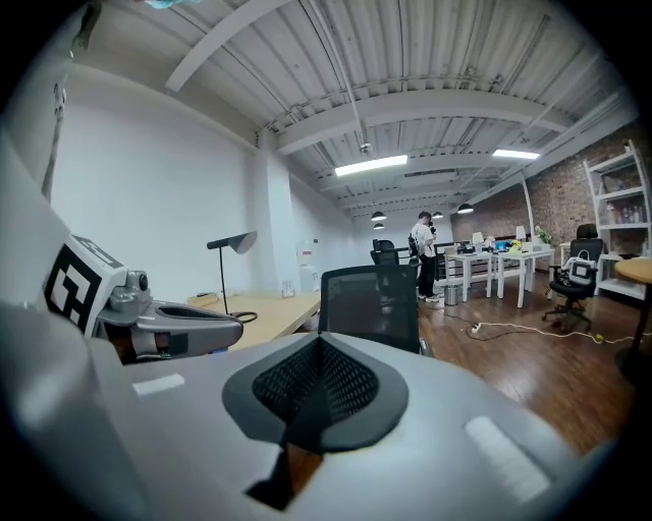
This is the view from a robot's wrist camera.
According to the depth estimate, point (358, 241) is 5.32 m from the camera.
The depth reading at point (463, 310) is 1.73 m.
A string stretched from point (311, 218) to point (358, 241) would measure 2.47 m.
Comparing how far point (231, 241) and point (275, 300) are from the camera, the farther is point (275, 300).
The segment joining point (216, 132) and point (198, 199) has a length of 0.90 m.
